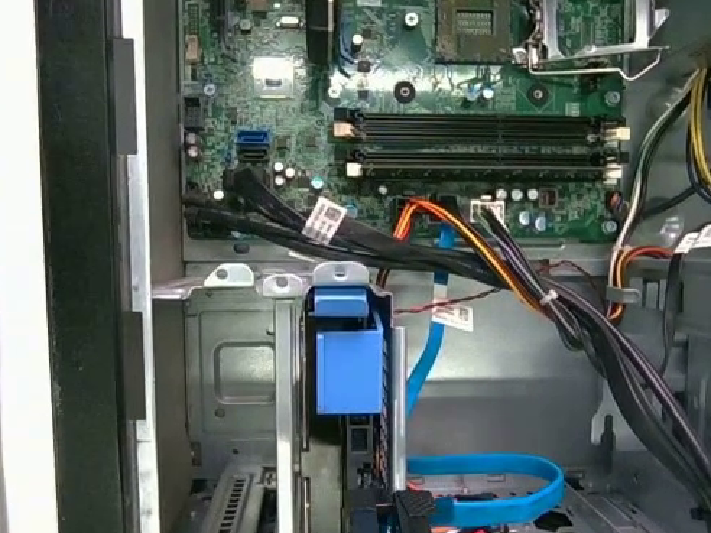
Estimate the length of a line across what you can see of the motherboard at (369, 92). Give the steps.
Real size ≈ 24.3 cm
Edges: (182, 92), (622, 92)
Size in the image = 622 - 182 = 440 px
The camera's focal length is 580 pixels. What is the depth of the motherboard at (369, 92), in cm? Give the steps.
Distance = focal length · real size / size in the image = 580 · 24.3 / 440 = 32.0 cm
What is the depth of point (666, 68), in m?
0.314
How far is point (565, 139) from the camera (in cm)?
31.6
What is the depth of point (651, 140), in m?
0.317
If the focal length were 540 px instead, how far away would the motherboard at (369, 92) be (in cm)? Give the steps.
Distance = focal length · real size / size in the image = 540 · 24.3 / 440 = 29.8 cm
